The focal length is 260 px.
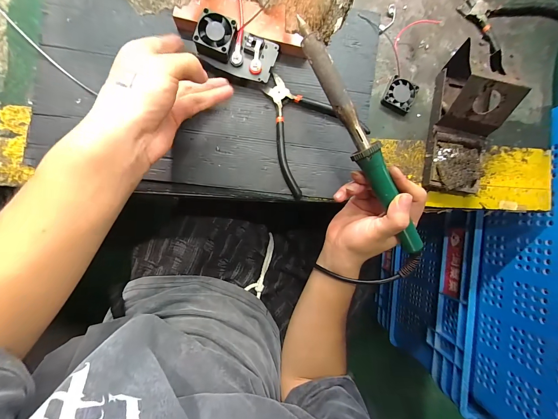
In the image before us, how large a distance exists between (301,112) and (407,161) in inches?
6.44

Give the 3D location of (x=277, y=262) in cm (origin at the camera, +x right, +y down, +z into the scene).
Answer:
(-0.3, 9.6, 47.5)

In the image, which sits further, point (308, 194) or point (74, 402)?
point (308, 194)

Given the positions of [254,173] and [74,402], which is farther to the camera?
[254,173]

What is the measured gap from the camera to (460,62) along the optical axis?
0.328m

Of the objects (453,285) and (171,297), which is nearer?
(171,297)

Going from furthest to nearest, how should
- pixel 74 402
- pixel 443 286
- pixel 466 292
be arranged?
pixel 443 286 > pixel 466 292 > pixel 74 402

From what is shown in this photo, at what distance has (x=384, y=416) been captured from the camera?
1.154 m

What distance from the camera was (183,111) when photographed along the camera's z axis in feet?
0.904

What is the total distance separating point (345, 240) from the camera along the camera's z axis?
0.999ft

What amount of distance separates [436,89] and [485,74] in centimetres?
7.3

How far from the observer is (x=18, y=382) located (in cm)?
20.0

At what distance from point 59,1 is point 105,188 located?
27.9cm

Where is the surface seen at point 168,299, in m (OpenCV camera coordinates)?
(-0.164, 0.133, 0.388)

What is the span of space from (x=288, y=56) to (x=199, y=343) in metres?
0.387

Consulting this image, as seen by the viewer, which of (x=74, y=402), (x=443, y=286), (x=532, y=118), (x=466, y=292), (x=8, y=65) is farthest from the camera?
(x=443, y=286)

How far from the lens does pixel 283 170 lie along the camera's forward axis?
0.337 metres

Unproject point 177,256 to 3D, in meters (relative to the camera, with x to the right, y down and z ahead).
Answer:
(-0.165, 0.077, 0.427)

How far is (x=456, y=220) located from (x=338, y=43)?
0.459m

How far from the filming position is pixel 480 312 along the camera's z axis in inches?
19.86

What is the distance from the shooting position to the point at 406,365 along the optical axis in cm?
119.1

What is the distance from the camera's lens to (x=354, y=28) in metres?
0.354

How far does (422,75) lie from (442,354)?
1.844 feet
